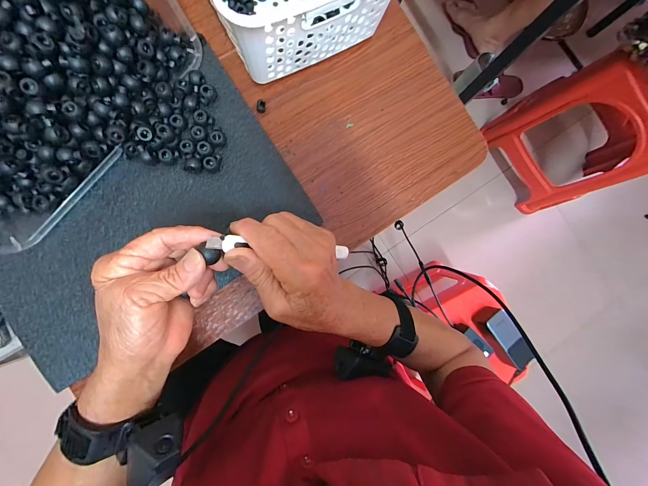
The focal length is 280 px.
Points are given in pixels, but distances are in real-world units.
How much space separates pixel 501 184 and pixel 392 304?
0.856 metres

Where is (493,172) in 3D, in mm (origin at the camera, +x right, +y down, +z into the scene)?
(566, -233, 924)

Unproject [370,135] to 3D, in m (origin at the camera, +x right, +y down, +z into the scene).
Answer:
(0.061, -0.139, 0.360)

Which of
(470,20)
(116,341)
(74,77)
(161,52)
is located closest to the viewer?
(116,341)

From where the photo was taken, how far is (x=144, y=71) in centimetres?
29.1

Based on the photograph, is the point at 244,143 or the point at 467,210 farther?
the point at 467,210

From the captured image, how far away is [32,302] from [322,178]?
0.338 meters

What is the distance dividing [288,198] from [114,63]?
21.9cm

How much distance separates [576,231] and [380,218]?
0.970m

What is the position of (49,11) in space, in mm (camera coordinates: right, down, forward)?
(-246, -207, 249)

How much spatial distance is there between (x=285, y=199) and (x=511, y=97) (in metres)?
0.978

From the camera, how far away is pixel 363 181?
0.356 meters

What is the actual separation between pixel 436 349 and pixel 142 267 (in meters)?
0.292

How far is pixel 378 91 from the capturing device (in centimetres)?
36.2

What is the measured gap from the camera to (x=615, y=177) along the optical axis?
663mm

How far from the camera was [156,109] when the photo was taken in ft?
0.999

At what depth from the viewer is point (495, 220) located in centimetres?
99.7

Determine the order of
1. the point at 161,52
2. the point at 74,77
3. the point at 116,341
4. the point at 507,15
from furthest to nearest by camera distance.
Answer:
the point at 507,15, the point at 161,52, the point at 74,77, the point at 116,341

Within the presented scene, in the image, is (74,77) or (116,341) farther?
(74,77)

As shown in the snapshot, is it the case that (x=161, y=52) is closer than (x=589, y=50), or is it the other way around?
(x=161, y=52)

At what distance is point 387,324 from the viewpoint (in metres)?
0.275

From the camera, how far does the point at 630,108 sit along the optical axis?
1.953ft

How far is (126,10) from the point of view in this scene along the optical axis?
27.3 cm
